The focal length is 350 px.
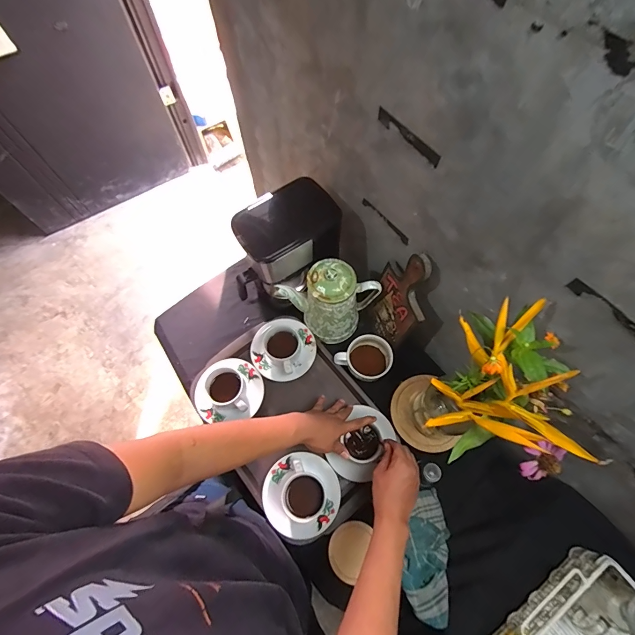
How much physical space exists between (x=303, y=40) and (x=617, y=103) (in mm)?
424

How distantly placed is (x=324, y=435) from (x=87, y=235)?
5.251ft

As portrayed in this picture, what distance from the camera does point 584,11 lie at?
0.856ft

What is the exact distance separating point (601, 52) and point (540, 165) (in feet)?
0.334

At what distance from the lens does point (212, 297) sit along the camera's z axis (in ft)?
2.829

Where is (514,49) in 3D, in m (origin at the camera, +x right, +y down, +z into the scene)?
(0.177, -0.240, 0.313)

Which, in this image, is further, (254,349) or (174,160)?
(174,160)

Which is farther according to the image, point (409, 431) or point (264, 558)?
point (409, 431)

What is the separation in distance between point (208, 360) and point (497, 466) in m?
0.648

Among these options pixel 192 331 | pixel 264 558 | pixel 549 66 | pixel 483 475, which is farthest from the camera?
pixel 192 331

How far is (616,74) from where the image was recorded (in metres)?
0.269

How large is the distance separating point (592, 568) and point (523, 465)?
31.9 cm

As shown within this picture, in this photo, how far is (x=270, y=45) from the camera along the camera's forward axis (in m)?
0.570

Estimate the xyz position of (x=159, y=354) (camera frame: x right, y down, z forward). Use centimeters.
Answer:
(-66.5, 15.5, 146.7)

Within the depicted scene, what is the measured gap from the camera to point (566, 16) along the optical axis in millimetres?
271

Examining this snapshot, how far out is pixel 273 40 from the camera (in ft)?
1.825

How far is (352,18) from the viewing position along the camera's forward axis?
426mm

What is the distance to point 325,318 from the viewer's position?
720mm

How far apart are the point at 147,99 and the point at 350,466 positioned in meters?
1.538

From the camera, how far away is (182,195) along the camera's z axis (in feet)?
6.533

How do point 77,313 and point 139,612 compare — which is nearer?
point 139,612

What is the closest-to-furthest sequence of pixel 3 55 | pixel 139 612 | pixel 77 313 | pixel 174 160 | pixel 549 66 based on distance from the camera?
pixel 139 612 < pixel 549 66 < pixel 3 55 < pixel 77 313 < pixel 174 160

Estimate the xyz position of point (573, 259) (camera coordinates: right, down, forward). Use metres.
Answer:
(0.286, -0.065, 0.389)
